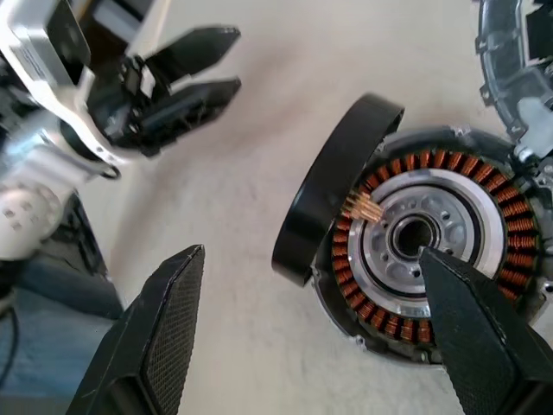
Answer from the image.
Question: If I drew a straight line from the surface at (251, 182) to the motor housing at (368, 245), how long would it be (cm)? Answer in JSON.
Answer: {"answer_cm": 12.5}

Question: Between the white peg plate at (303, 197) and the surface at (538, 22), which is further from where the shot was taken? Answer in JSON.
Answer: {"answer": null}

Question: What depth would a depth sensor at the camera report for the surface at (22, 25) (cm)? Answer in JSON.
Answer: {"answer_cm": 16.8}

